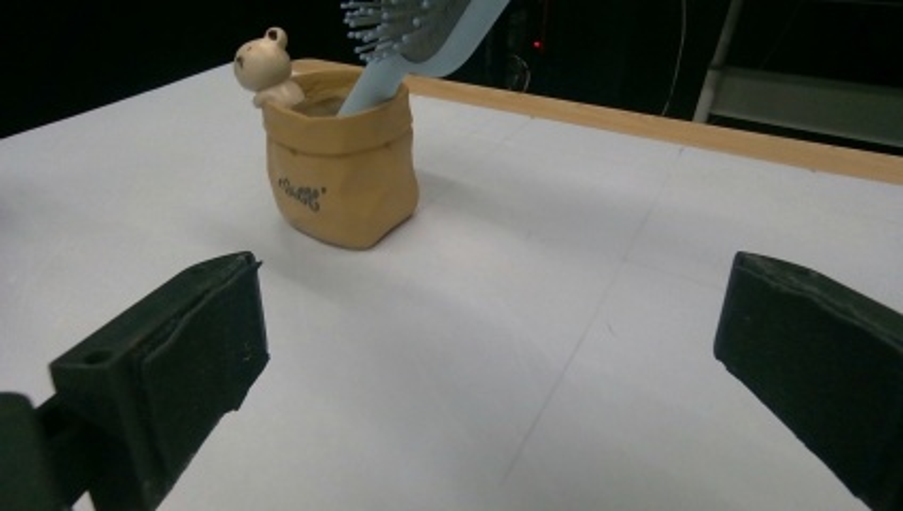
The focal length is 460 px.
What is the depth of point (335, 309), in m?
0.219
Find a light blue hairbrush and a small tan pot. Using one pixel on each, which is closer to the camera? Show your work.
Light blue hairbrush: at (418, 37), depth ≈ 17.3 cm
Small tan pot: at (339, 165), depth ≈ 22.2 cm
Comparison: 17.3 < 22.2
Closer: light blue hairbrush
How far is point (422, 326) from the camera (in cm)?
20.8
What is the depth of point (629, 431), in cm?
16.4
